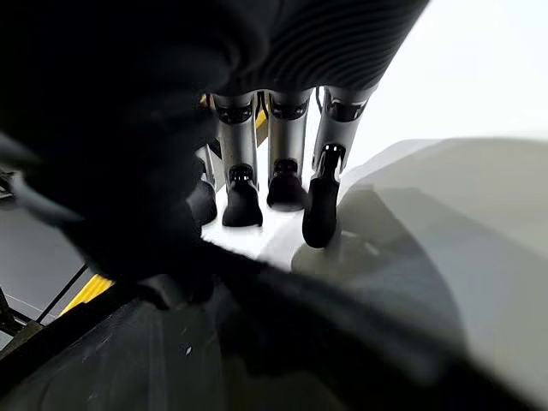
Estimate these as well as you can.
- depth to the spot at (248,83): 8.2 cm
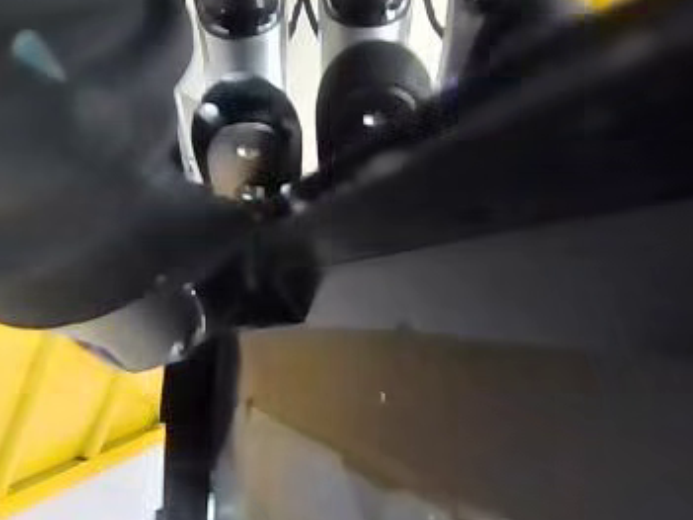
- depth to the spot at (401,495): 6.8 cm
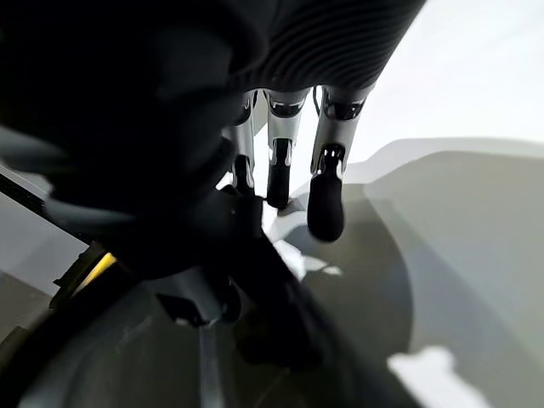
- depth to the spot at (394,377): 8.2 cm
